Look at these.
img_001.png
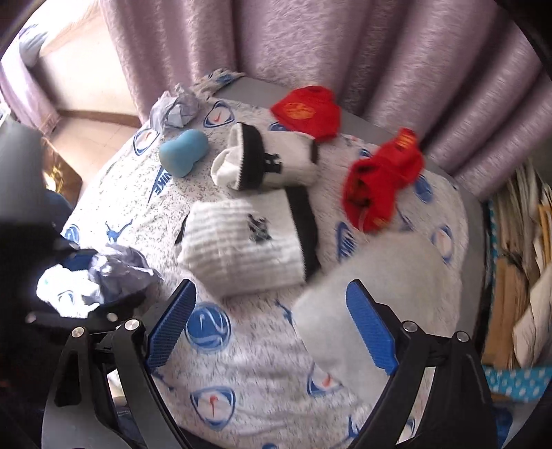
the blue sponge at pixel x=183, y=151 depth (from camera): 180 mm
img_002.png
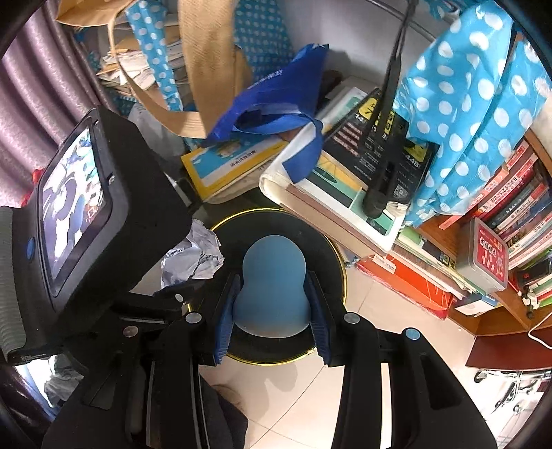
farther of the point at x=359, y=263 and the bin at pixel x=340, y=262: the point at x=359, y=263
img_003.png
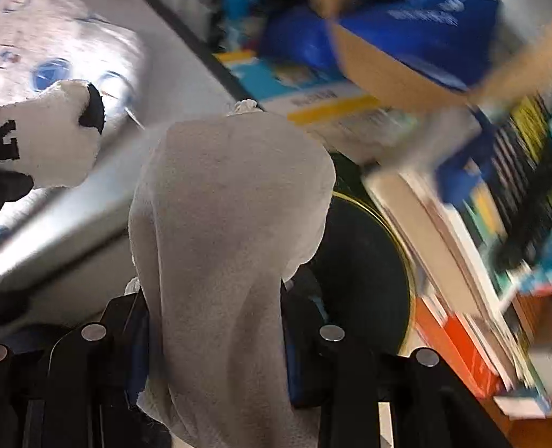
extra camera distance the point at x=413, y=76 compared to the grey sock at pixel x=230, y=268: 46 mm
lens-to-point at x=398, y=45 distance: 212 mm
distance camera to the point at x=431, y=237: 242 mm
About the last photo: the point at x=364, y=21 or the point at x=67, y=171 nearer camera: the point at x=67, y=171
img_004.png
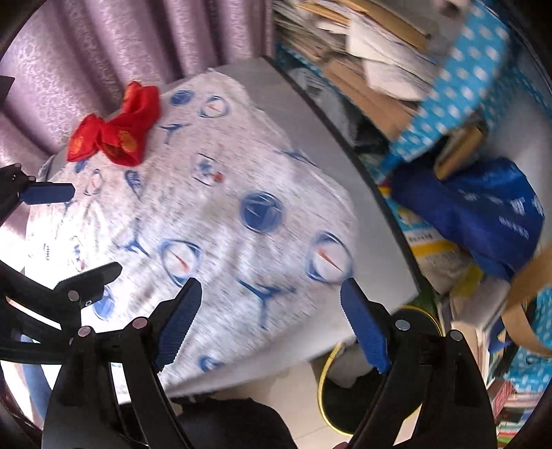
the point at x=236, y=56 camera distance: 292 mm
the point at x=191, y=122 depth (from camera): 227 mm
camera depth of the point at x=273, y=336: 153 mm
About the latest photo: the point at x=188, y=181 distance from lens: 201 mm
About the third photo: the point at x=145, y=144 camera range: 211 mm
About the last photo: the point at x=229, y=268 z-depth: 173 mm
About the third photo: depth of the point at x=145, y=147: 211 mm
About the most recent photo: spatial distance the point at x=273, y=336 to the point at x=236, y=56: 427 mm
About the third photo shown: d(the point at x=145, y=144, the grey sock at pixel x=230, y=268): 157 mm
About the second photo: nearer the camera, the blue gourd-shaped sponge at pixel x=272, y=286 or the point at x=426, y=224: the blue gourd-shaped sponge at pixel x=272, y=286
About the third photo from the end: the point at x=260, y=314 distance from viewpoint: 88 mm
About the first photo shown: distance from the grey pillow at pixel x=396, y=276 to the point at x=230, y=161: 155 mm
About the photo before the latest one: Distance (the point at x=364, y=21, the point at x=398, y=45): 46 mm
